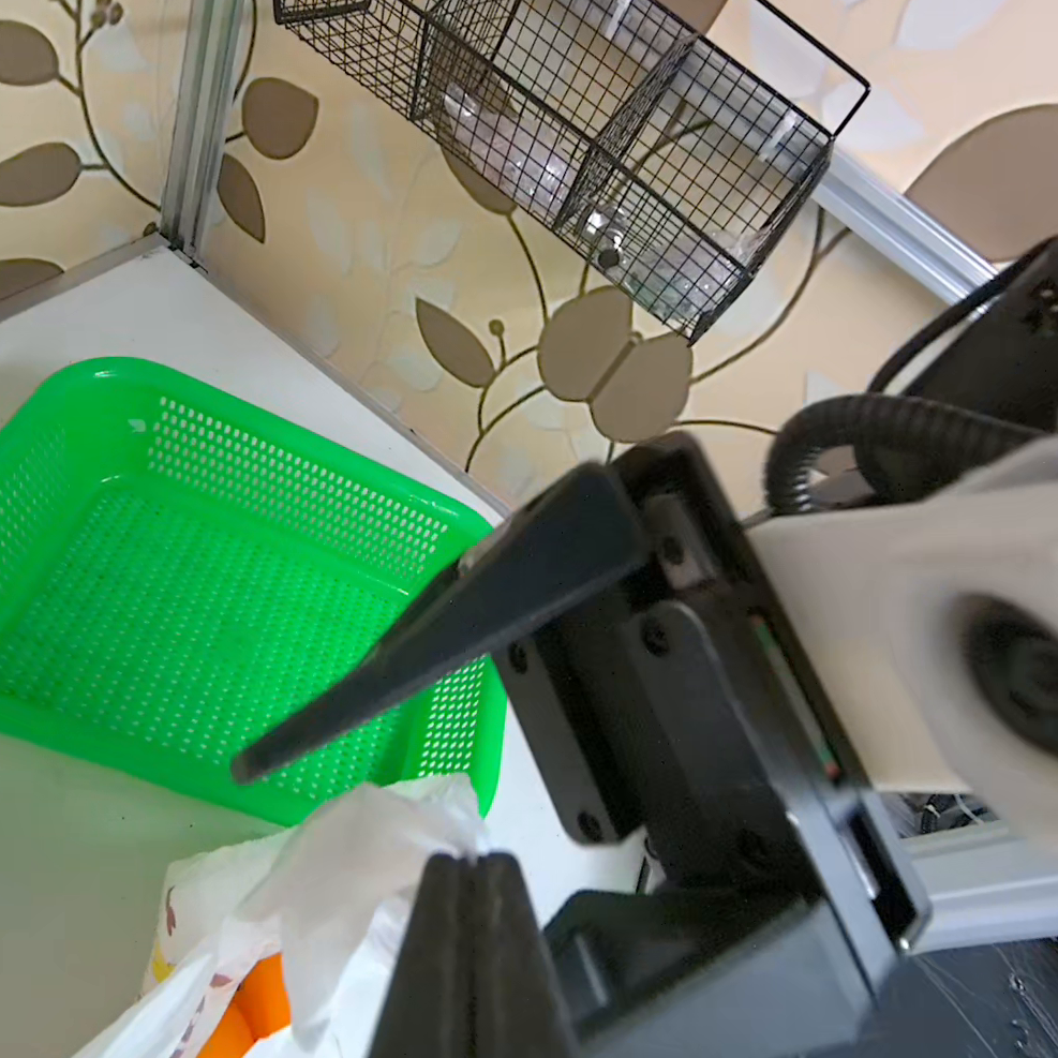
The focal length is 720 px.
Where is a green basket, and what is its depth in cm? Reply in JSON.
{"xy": [166, 559], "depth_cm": 55.8}
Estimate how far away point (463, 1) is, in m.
0.535
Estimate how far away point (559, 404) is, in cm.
73.2
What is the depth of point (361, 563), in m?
0.624
